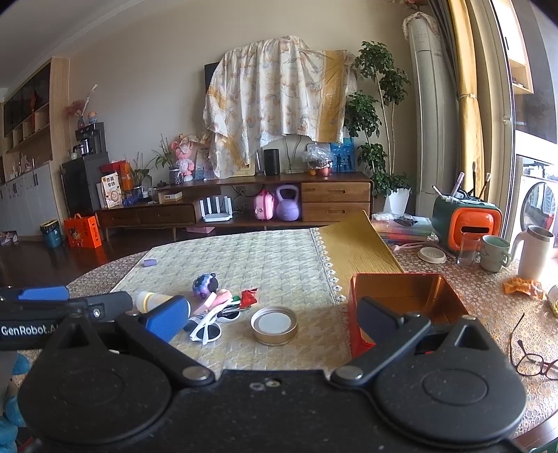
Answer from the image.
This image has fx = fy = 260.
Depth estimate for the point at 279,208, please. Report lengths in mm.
1931 millimeters, roughly.

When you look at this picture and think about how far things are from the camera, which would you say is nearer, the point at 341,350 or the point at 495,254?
The point at 341,350, I think.

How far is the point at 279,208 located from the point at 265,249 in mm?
1236 millimeters or so.

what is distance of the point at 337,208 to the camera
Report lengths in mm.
Roughly 1824 millimeters.

